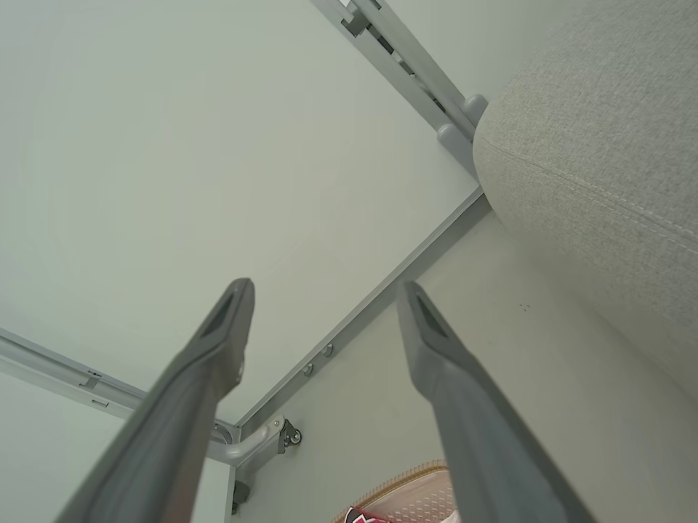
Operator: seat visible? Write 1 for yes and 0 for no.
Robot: 1
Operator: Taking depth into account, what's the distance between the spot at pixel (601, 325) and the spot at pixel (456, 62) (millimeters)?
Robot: 465
